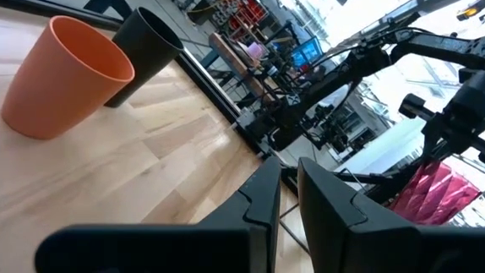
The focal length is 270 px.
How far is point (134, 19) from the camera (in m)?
0.33
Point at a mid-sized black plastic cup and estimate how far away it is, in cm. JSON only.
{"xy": [146, 40], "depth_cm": 33.6}
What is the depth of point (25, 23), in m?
0.36
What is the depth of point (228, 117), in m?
0.77
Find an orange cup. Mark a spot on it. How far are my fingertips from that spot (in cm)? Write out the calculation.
Where the fingertips would meet: pixel (293, 171), depth ≈ 11.0 cm
Orange cup: pixel (75, 70), depth ≈ 21.9 cm
Forward = object depth − fingertip depth = 21.9 − 11.0 = 10.9 cm
Right of the fingertips ≈ -16.5 cm
Down from the fingertips ≈ -6.2 cm
Straight-line distance = √(forward² + right² + down²) = √(10.9² + (-16.5)² + (-6.2)²) = 20.7 cm
